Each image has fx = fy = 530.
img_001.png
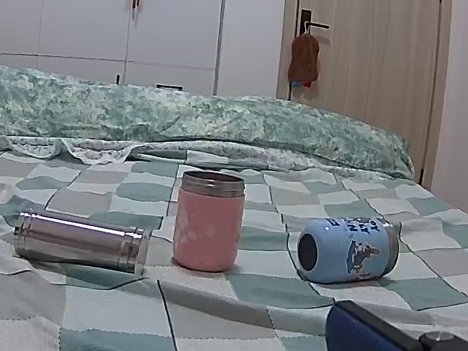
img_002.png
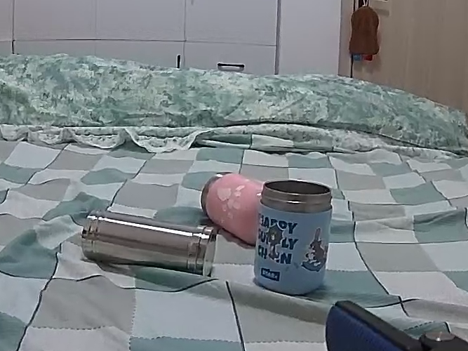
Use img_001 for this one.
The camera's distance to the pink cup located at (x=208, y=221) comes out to 619 millimetres.
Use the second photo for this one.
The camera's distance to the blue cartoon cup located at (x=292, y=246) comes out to 533 millimetres.
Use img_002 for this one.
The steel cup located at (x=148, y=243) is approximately 55 millimetres in width.
